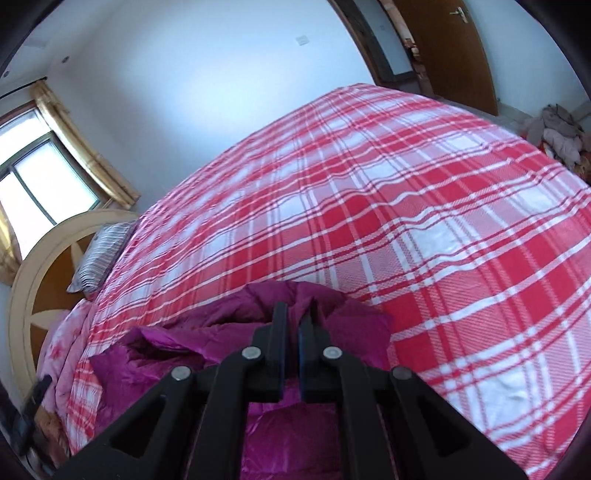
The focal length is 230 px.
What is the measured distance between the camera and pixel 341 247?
10.08 inches

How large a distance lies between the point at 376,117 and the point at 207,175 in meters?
0.720

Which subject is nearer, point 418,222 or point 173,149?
point 418,222

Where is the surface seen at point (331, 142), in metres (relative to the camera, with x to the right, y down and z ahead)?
(0.095, -0.241, 0.456)

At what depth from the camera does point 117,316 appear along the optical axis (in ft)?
1.675

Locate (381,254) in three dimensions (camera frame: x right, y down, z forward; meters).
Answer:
(0.094, 0.003, 0.217)

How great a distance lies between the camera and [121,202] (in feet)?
4.655

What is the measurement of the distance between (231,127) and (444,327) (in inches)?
73.99

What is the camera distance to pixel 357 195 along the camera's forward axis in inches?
11.40

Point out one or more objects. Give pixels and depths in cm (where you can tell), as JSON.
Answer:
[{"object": "pink quilt", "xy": [62, 343]}, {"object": "wooden headboard", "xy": [40, 280]}, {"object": "jacket", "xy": [207, 347]}, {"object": "bed", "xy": [424, 221], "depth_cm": 20.5}, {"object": "brown door", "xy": [454, 48]}, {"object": "striped pillow", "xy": [103, 254], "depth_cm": 95.8}]

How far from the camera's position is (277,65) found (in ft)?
4.241

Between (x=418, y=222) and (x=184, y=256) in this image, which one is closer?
(x=418, y=222)

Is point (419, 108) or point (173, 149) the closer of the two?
point (419, 108)

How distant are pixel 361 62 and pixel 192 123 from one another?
1474 mm

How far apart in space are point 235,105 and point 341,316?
183.6cm

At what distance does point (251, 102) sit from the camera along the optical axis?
147.4 cm

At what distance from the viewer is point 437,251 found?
177 millimetres

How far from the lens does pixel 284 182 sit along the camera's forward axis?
43.3 centimetres
